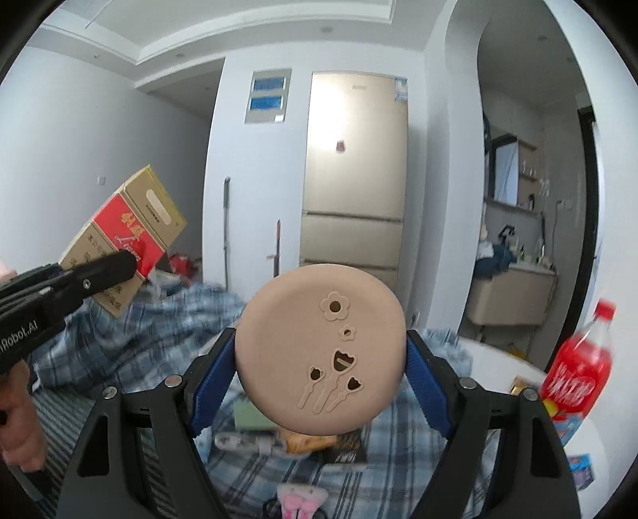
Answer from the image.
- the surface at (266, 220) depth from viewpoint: 6 feet
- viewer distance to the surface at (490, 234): 5 feet
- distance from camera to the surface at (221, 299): 2 feet
